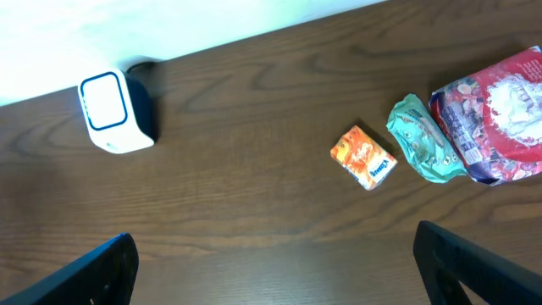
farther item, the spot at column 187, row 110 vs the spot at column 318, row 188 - The spot at column 187, row 110
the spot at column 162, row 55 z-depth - 0.509 meters
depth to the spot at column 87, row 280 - 0.071 meters
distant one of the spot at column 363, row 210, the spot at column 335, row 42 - The spot at column 335, row 42
